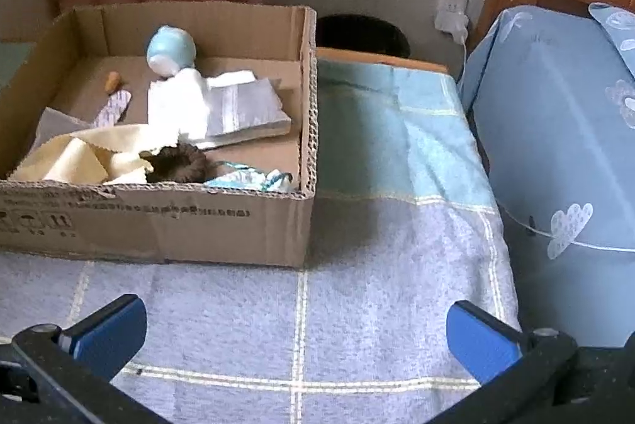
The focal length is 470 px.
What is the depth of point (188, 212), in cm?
27.3
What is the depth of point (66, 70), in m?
0.427
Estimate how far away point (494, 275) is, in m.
0.336
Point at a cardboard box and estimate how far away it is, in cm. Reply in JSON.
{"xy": [144, 223], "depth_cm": 28.2}
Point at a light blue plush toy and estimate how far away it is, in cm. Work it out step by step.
Position in the image: (172, 46)
Edges: (147, 61), (192, 39)
Apparent size = sqrt((192 - 147)**2 + (61 - 39)**2) = 50 px
Physical size ~ 4.7 cm
Distance from the camera = focal length * physical size / apparent size = 470 * 4.7 / 50 = 44.2 cm
